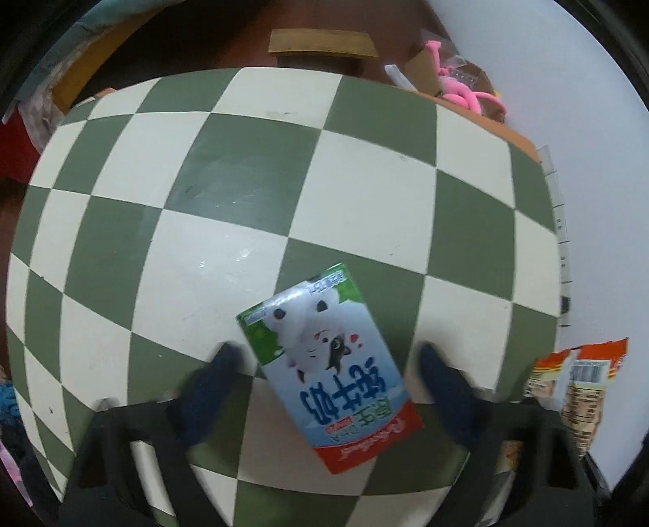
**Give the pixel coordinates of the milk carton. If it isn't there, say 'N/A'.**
331,367

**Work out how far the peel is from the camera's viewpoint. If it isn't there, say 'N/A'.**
N/A

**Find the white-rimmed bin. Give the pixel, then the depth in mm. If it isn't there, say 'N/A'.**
N/A

